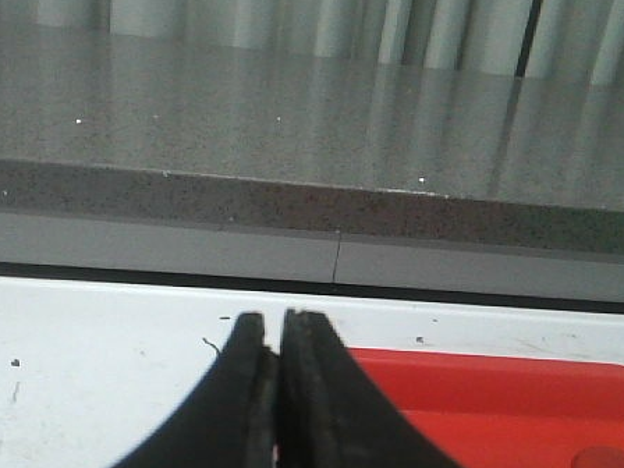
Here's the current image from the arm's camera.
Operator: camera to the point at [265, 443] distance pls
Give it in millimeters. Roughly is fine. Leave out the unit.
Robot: 83
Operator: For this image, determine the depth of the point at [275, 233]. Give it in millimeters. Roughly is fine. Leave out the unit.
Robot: 539
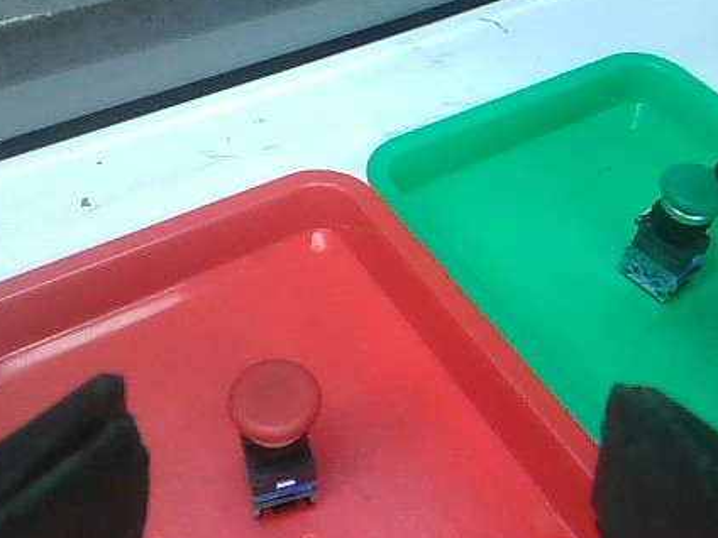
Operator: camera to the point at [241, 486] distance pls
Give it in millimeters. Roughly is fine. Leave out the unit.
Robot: 389
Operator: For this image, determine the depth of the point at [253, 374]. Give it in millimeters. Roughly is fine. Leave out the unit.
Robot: 342
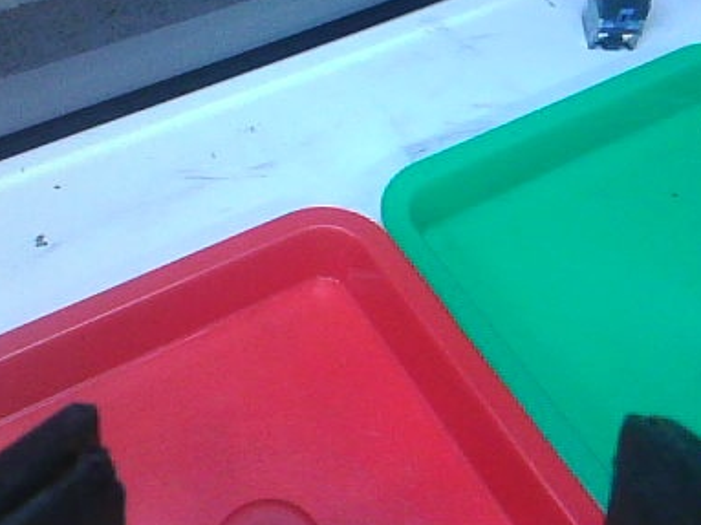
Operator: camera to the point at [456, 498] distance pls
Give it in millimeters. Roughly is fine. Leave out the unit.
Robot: 381
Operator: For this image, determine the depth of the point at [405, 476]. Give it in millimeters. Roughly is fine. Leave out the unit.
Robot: 386
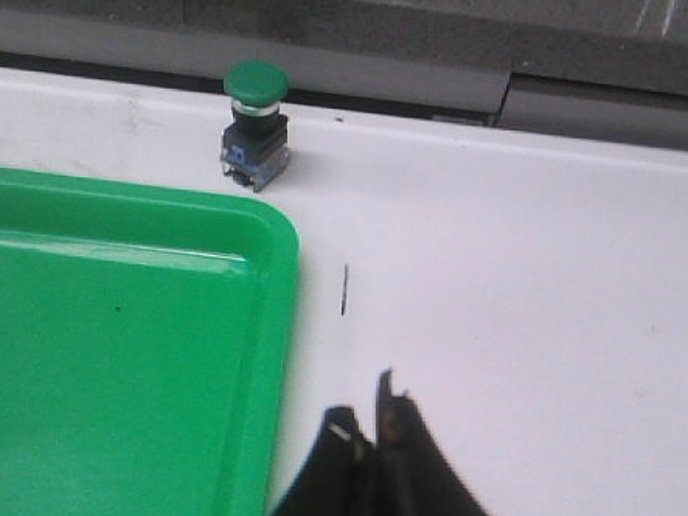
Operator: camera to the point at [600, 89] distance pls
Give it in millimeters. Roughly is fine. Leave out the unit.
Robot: 542
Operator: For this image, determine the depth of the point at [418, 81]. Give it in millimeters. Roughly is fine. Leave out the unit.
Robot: 548
